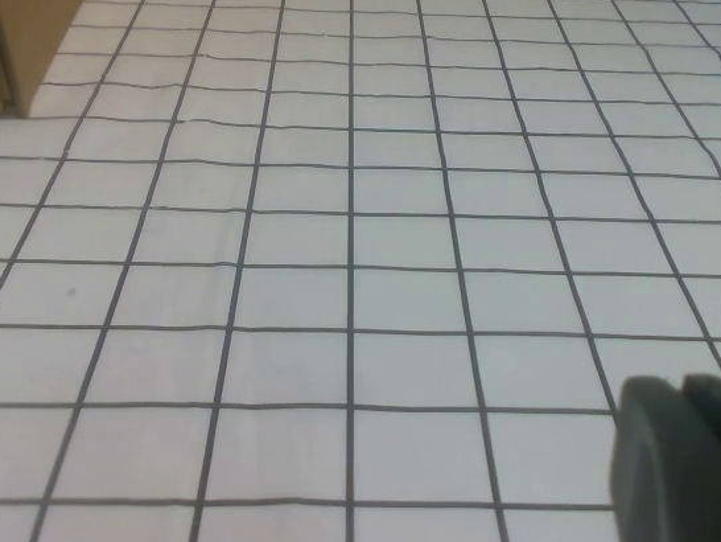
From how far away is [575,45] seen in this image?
0.509m

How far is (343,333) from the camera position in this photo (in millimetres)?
308

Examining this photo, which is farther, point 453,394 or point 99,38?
point 99,38

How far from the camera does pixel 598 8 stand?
55.5cm

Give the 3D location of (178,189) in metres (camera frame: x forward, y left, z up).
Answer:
(0.376, 0.085, 0.038)

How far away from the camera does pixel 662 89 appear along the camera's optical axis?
469mm

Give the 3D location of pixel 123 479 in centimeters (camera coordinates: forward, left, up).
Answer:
(25.6, 7.5, -6.6)

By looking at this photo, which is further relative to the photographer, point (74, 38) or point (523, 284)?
point (74, 38)

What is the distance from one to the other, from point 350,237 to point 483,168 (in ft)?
0.289

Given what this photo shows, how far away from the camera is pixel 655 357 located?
305 mm

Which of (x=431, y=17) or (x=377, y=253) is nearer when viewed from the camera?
(x=377, y=253)

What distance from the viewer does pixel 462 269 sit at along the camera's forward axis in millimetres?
341

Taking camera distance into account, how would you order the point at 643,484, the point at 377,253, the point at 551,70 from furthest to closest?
1. the point at 551,70
2. the point at 377,253
3. the point at 643,484

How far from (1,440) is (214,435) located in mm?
69

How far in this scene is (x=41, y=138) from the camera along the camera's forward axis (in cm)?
40.4

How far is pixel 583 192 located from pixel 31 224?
0.836ft

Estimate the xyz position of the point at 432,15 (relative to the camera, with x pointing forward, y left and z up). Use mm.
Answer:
(537, -48, 171)

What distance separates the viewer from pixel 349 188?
0.382 metres

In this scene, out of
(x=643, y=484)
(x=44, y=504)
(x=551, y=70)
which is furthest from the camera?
(x=551, y=70)

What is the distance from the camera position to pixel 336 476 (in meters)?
0.259

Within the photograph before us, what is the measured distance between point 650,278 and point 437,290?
9.2 centimetres

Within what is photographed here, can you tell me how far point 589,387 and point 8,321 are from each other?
21.9 cm

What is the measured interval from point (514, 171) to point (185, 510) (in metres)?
0.236
